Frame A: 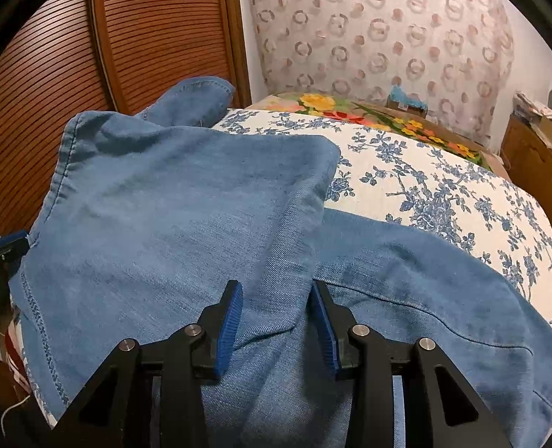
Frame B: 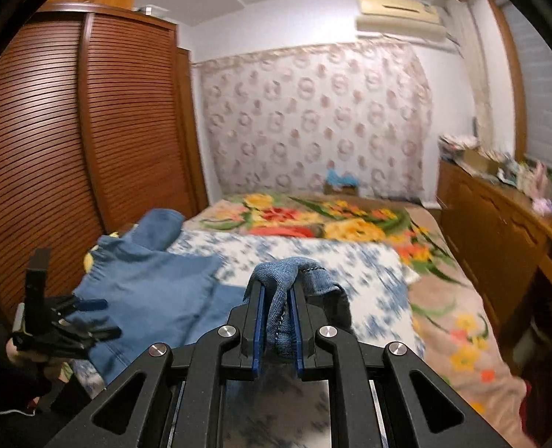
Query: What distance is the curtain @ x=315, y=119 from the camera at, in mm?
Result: 1933
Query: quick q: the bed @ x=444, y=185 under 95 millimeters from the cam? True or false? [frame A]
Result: false
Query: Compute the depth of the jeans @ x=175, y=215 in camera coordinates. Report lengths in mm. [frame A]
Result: 151
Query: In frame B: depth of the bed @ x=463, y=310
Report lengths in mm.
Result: 532
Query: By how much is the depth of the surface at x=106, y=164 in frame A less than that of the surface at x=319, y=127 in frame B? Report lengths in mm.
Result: 1773
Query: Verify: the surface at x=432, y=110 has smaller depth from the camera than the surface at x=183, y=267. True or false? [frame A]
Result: false
